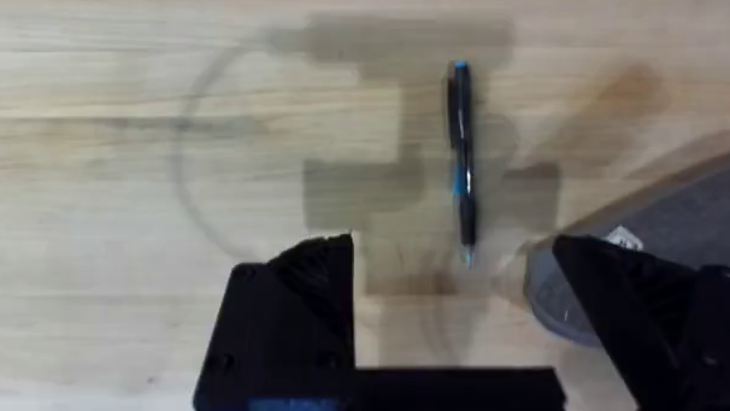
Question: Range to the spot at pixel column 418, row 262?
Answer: ~33.9 centimeters

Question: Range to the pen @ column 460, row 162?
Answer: ~31.7 centimeters

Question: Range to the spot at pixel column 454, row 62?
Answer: ~31.1 centimeters

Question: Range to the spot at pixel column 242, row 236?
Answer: ~33.4 centimeters

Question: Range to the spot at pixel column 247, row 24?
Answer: ~30.5 centimeters

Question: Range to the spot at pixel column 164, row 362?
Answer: ~35.4 centimeters

